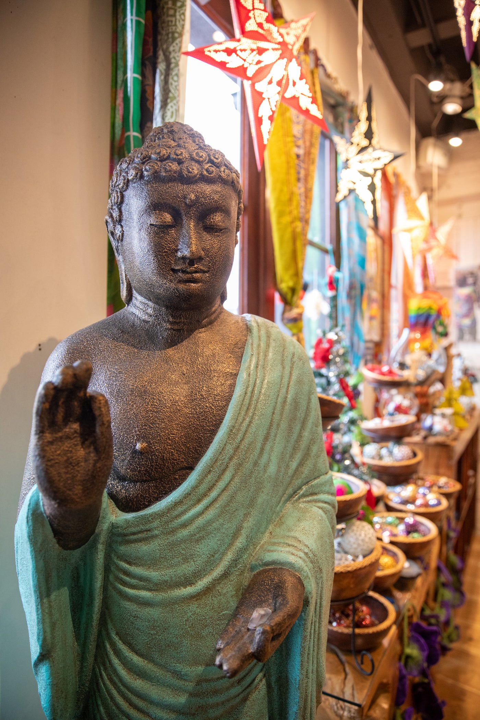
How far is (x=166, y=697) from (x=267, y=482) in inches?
14.7

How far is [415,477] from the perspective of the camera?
277cm

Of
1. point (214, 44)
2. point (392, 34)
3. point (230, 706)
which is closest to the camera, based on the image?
point (230, 706)

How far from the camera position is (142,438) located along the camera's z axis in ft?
2.53

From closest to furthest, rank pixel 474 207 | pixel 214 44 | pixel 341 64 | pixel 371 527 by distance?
pixel 214 44 → pixel 371 527 → pixel 341 64 → pixel 474 207

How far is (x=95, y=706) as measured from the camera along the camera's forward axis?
0.77 meters

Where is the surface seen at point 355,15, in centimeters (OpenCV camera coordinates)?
(85, -253, 329)

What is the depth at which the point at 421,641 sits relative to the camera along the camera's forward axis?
64.6 inches

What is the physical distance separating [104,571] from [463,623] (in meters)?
2.76

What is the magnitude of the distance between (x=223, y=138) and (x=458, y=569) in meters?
2.82

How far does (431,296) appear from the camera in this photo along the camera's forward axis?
15.0 ft

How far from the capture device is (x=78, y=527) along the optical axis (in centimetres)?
67

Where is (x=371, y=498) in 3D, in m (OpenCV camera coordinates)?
(0.50, 0.53, 1.70)

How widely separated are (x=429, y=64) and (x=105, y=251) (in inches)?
183

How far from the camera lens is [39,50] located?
1159mm

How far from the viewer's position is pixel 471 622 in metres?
2.70

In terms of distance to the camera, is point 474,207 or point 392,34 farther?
point 474,207

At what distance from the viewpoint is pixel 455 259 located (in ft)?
14.2

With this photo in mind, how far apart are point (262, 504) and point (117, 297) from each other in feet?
2.67

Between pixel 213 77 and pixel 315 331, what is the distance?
1684 millimetres

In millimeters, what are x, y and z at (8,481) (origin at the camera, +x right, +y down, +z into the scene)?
(-570, 299, 1102)

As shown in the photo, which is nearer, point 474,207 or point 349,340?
point 349,340
